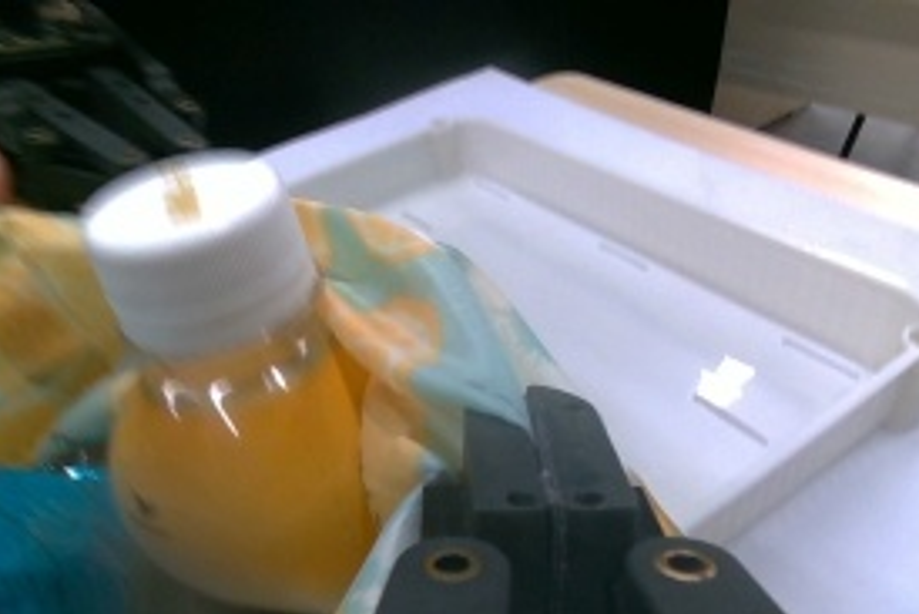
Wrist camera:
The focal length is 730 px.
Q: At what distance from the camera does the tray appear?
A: ~30.9 cm
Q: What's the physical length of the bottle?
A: ~6.0 cm
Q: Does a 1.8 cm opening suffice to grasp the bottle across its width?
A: no
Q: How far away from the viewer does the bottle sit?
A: ~9.0 cm
